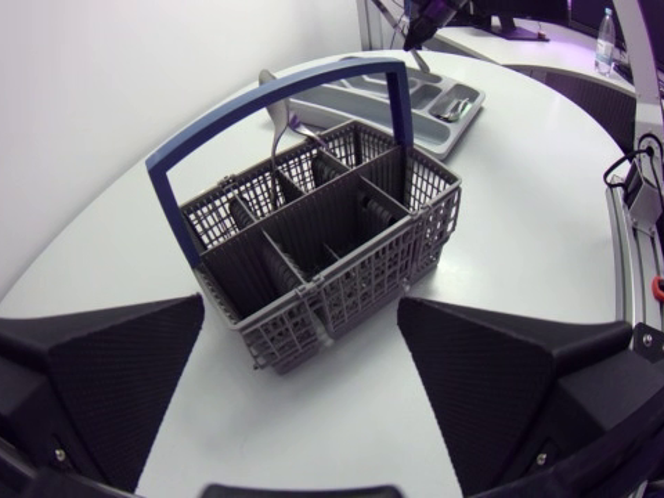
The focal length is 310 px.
* **depth to the point at (134,277) (centimeters):** 37.0
* **depth reading for the point at (455,435) (centimeters):** 7.4
* **lens-to-point at (150,273) distance (centimeters):** 37.3
* **camera proximity the point at (293,475) vs the point at (180,36):** point at (293,475)
* **distance between the point at (436,435) and the point at (293,475) (centimeters):** 12.5
* **the point at (436,435) camera distance (centimeters):** 22.7
* **the point at (145,58) distance to camera (centimeters):** 49.5
* **real distance the point at (180,36) to the point at (134,277) (centimeters):** 56.4
